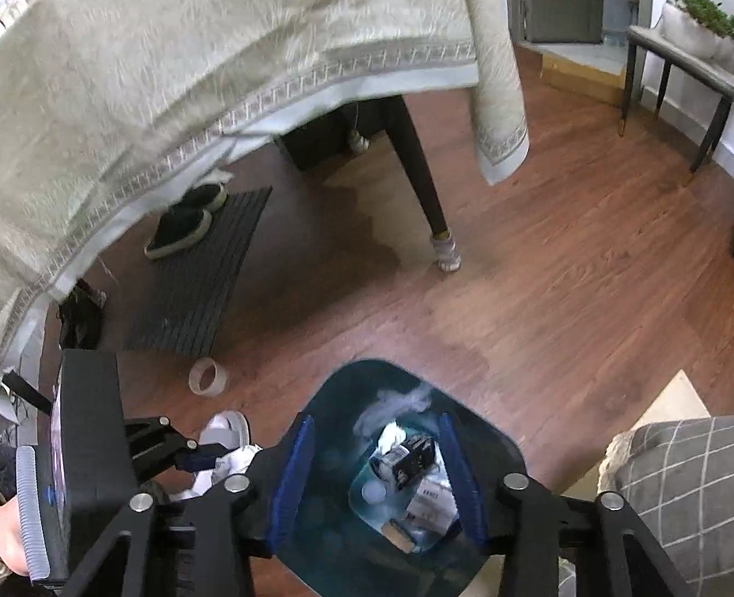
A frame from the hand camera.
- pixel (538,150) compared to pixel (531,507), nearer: pixel (531,507)
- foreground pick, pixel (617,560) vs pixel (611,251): pixel (617,560)
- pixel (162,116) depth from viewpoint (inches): 8
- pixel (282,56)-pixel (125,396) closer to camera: pixel (282,56)
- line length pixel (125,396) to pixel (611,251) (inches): 52
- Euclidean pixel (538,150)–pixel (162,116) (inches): 39
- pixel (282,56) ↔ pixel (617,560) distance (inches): 14
